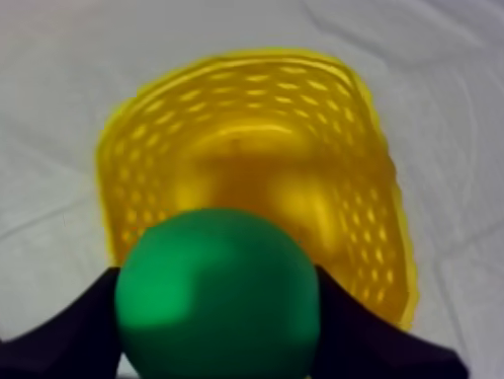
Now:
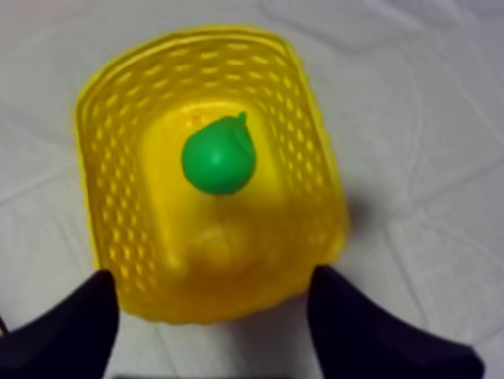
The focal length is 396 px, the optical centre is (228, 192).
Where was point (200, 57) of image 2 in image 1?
[246, 79]
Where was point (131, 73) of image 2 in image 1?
[162, 101]
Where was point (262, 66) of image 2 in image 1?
[320, 92]
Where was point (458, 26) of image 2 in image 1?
out of view
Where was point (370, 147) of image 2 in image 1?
[426, 179]
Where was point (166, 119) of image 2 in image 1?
[199, 143]
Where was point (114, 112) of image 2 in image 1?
[141, 145]
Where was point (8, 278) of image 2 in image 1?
[22, 317]
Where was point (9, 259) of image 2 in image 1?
[22, 297]
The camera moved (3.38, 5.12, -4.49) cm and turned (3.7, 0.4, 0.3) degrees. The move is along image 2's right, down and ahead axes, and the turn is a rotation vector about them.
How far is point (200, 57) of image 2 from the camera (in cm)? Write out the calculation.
Match in image 1: (246, 79)
Lens distortion: too large to triangulate
Depth by eye ~ 31.5 cm
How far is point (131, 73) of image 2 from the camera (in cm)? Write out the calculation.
Match in image 1: (162, 101)
Lens distortion: too large to triangulate
Depth by eye ~ 30.4 cm
